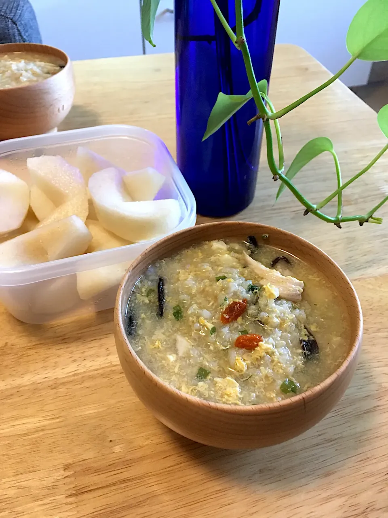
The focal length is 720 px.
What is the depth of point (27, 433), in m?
0.42
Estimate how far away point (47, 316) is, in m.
0.48
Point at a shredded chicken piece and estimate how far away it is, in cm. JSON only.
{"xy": [277, 280], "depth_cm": 43.2}
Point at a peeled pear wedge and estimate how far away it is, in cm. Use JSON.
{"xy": [129, 211], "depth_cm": 48.4}
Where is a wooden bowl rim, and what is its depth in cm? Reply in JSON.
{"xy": [224, 405], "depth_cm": 35.0}
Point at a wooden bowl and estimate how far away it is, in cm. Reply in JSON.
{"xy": [232, 416], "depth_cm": 35.0}
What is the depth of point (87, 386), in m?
0.44
